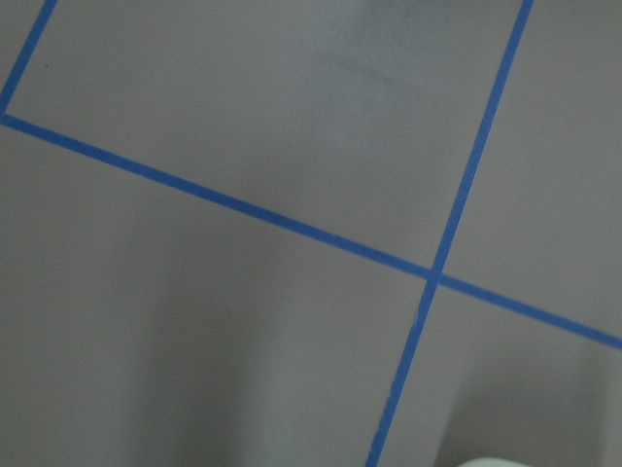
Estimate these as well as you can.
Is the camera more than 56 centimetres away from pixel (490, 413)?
No
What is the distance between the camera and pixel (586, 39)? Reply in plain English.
42.2 centimetres from the camera.
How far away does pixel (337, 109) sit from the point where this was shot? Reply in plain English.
Depth: 40.3 centimetres.
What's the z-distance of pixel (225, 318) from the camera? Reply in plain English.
About 38.1 centimetres.
